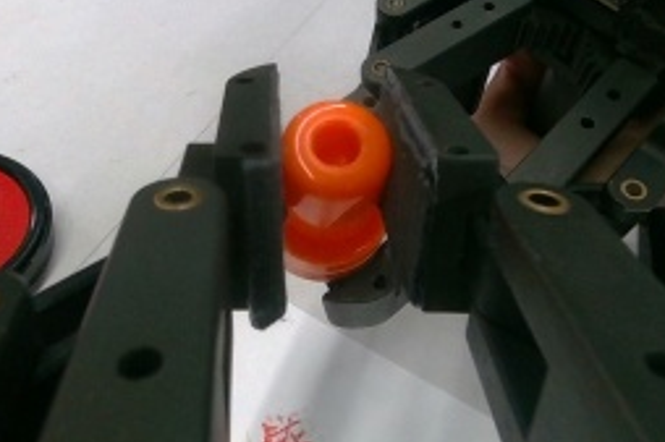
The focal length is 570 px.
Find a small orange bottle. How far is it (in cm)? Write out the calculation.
Pixel: (333, 137)
Edges: (337, 103), (337, 275)
Size in pixels = 275 - 103 = 172 px
Actual size ~ 3.2 cm
Distance from the camera = focal length * actual size / size in pixels = 570 * 3.2 / 172 = 10.6 cm
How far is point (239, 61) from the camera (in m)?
0.293
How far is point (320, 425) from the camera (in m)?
0.177
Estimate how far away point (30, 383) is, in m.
0.061
